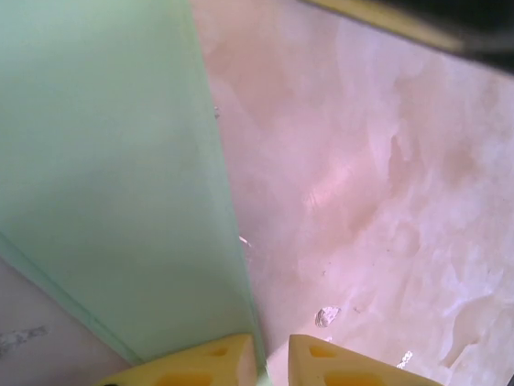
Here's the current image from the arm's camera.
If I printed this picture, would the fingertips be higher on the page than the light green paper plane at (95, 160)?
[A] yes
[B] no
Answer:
[B]
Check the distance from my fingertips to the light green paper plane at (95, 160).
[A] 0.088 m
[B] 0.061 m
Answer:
[B]
